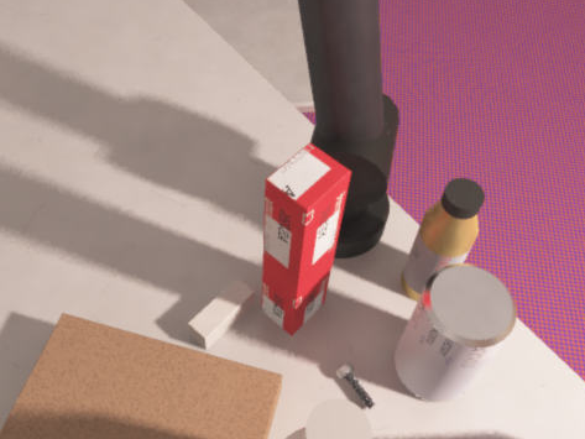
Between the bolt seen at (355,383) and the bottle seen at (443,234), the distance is 14.4cm.
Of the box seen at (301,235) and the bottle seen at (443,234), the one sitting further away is the bottle.
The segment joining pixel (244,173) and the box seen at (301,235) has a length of 24.6cm.
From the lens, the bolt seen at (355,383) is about 53.5cm away.
